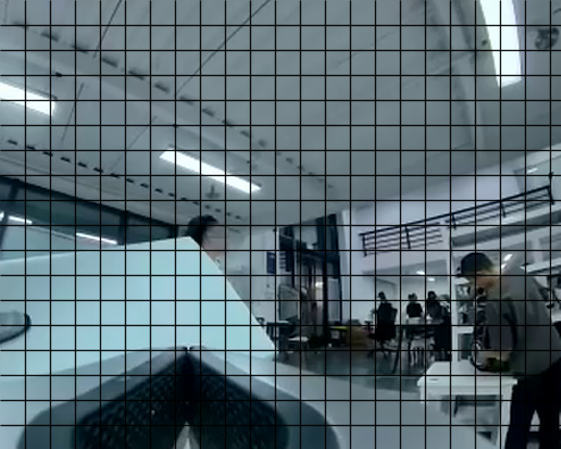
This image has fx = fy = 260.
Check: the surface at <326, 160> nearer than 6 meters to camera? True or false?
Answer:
true
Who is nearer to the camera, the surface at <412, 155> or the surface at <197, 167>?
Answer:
the surface at <197, 167>
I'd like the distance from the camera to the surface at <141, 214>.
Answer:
4.08 meters
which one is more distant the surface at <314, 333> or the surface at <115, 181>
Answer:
the surface at <314, 333>
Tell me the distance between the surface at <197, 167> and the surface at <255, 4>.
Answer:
1.57 meters
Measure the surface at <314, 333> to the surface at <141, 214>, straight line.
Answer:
4.83 meters
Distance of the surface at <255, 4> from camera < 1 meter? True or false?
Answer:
false
